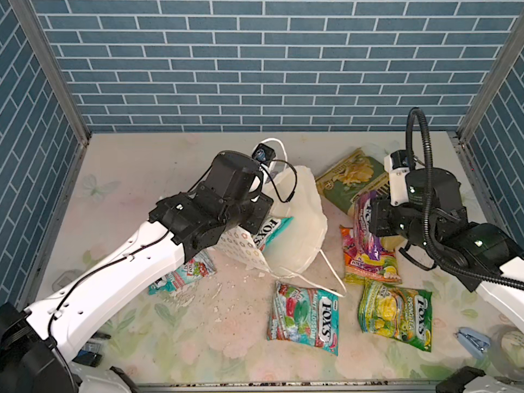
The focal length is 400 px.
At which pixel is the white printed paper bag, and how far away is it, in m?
(295, 253), 0.881 m
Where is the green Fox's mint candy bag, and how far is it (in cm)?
(201, 267), 92.7 cm
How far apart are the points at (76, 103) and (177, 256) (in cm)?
85.6
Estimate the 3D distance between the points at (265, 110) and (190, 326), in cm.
64.7
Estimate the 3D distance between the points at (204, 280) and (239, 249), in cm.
18.8
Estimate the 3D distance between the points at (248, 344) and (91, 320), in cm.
48.1
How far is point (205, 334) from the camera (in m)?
0.859
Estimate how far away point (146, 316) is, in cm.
88.0
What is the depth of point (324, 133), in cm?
125.4
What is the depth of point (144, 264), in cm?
48.3
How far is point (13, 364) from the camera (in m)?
0.443
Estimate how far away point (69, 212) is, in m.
1.068
